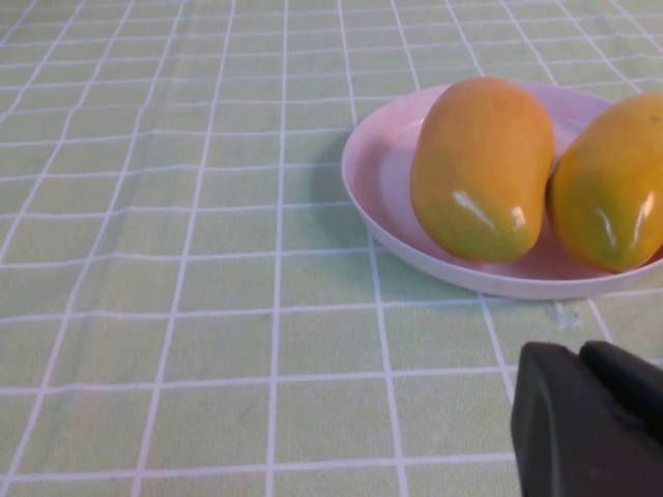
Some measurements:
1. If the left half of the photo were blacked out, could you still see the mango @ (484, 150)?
Yes.
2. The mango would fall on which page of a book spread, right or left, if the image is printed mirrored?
Left.
